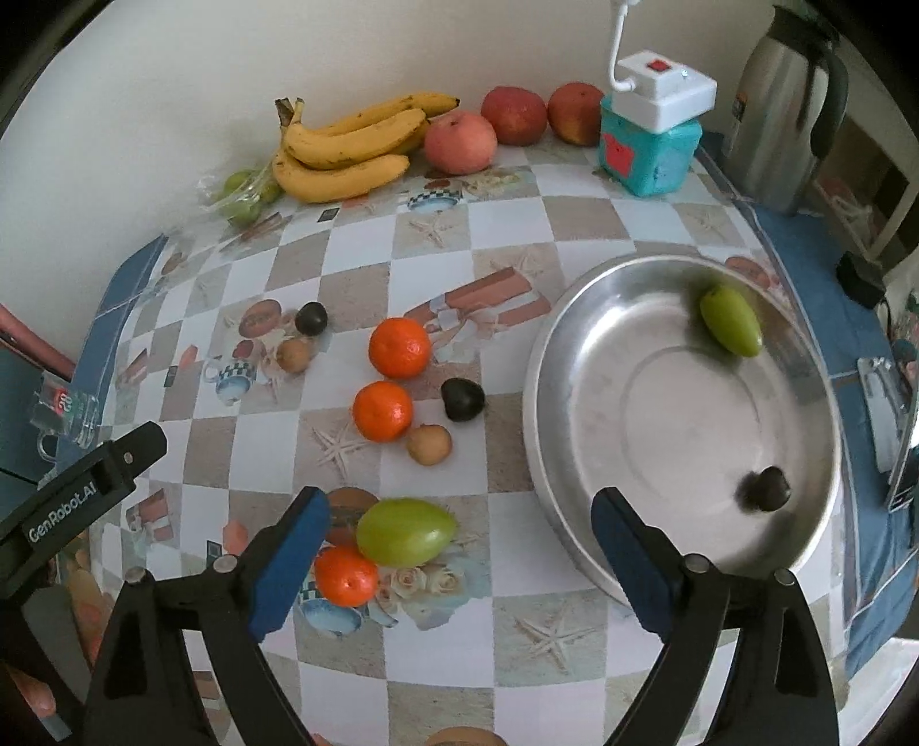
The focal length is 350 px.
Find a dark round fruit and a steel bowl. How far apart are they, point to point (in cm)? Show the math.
Dark round fruit: at (464, 397), depth ~ 20.3 cm
Steel bowl: at (636, 402), depth ~ 20.3 cm
Difference across the image ~ 11.0 cm
Depth difference = 20.3 - 20.3 = 0.0 cm
Straight-line distance = sqrt(difference across the image**2 + depth difference**2) = sqrt(11.0**2 + 0.0**2) = 11.0 cm
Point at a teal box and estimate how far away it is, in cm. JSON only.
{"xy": [652, 164], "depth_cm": 22.5}
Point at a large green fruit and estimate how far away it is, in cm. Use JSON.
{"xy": [406, 532], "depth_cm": 16.9}
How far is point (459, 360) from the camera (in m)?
0.23
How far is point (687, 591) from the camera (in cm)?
6.0
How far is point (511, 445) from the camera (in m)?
0.21
